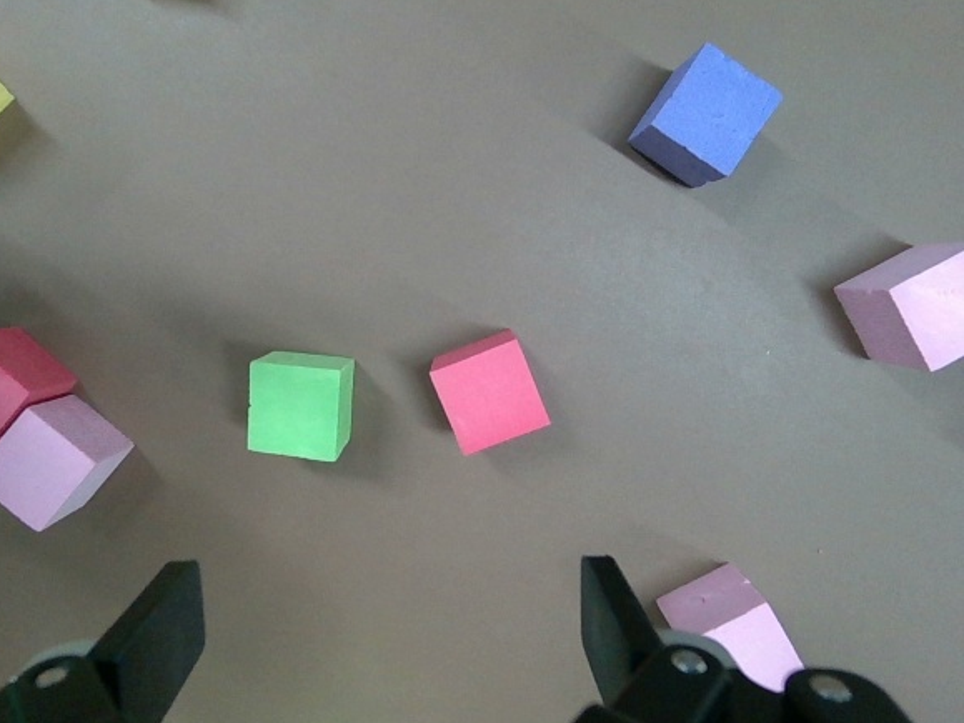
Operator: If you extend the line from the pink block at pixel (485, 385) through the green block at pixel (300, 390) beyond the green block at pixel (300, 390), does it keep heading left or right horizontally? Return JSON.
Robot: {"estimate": "left"}
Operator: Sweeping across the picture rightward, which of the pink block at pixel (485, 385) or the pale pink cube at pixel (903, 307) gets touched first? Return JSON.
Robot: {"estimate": "the pink block"}
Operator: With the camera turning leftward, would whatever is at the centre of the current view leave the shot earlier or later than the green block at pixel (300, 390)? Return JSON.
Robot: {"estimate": "earlier"}
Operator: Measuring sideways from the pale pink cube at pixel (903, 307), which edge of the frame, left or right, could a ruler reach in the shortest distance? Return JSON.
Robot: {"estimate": "right"}
